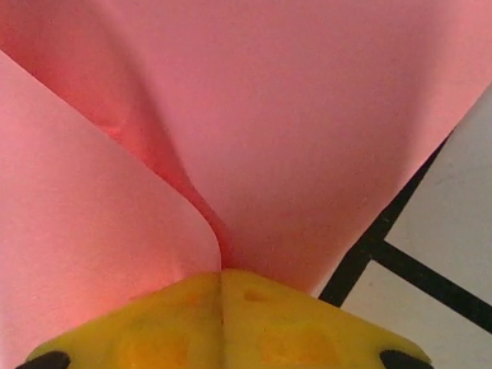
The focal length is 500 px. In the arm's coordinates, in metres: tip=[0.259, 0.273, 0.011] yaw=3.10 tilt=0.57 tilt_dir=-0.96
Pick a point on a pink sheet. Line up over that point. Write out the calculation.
Pink sheet: at (228, 12)
Going straight down, the gripper lands at: (224, 294)
Error right in the image ≈ 0.003 m
Error up in the image ≈ 0.052 m
Image right, in the arm's axes = (cos(yaw), sin(yaw)) = (cos(3.10), sin(3.10)) = (-0.999, 0.042)
Image up, in the arm's axes = (-sin(yaw), cos(yaw)) = (-0.042, -0.999)
Move = error right * image right + error up * image up = 0.003 * (-0.999, 0.042) + 0.052 * (-0.042, -0.999) = (-0.005, -0.052) m
New position = tip + move = (0.259, 0.273) + (-0.005, -0.052) = (0.254, 0.221) m
Length of the move = sqrt((-0.005)^2 + (-0.052)^2) = 0.052 m
Lined up before the move (within 0.02 m)? 0.052 >= 0.02, so no
